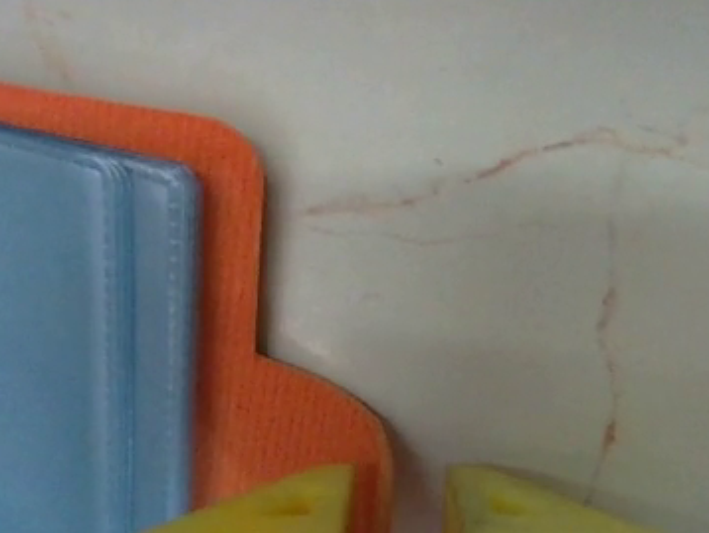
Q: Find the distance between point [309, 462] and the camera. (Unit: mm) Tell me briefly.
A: From the lens, point [309, 462] is about 101 millimetres away.
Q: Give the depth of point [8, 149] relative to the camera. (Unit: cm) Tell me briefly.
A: The camera sees point [8, 149] at a depth of 9.4 centimetres.
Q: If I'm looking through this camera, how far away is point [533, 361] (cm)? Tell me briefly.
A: The range from the camera to point [533, 361] is 9.1 centimetres.
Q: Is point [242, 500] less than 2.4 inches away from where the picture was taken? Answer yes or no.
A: no
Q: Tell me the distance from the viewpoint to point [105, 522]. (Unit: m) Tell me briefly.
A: The distance between the lens and point [105, 522] is 0.108 metres.
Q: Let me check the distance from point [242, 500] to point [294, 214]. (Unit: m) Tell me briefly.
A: The 3D distance between point [242, 500] and point [294, 214] comes to 0.033 metres.
